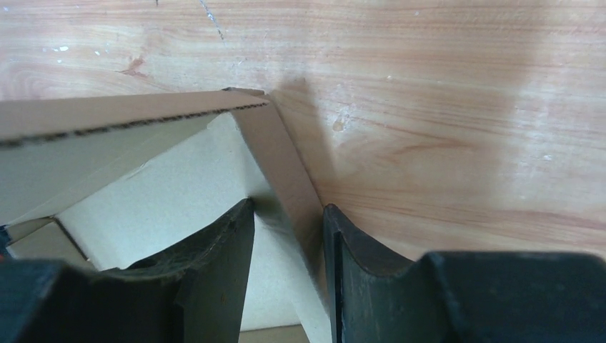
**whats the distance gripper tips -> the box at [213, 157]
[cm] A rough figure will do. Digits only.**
5

